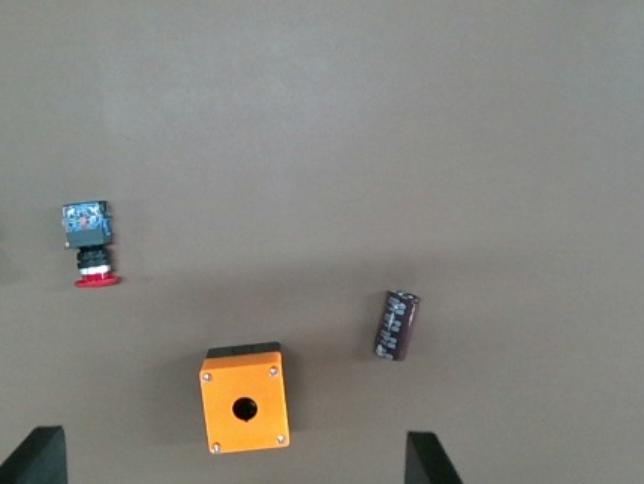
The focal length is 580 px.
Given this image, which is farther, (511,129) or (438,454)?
(511,129)

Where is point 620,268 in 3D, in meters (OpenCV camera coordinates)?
(0.290, 0.026, 0.584)

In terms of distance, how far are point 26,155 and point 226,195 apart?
7.58 inches

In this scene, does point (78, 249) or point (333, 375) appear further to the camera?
point (333, 375)

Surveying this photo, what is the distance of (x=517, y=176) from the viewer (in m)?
0.564

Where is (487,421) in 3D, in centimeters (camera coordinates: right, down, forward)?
(16.5, 18.0, 59.6)

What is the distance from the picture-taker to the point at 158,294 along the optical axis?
551mm

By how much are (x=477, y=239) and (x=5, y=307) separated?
0.461 m

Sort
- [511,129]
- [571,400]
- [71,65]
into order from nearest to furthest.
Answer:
[71,65], [511,129], [571,400]

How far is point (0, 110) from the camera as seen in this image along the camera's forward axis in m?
0.516

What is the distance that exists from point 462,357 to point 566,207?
6.94 inches

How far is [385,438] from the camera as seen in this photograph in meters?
0.590

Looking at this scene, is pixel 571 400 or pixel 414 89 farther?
pixel 571 400

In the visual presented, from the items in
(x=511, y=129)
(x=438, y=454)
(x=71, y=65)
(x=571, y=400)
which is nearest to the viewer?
(x=438, y=454)

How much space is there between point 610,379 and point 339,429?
27.6 centimetres

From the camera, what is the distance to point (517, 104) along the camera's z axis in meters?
0.554

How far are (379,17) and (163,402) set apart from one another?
42.2 centimetres

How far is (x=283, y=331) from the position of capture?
1.857 feet

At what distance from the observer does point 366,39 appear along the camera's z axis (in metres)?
0.535

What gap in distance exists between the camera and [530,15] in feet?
1.786

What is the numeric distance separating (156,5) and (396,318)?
36.3 centimetres

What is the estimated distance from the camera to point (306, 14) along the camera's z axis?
527 mm

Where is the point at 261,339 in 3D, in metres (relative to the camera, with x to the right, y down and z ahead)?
(-0.060, 0.095, 0.565)
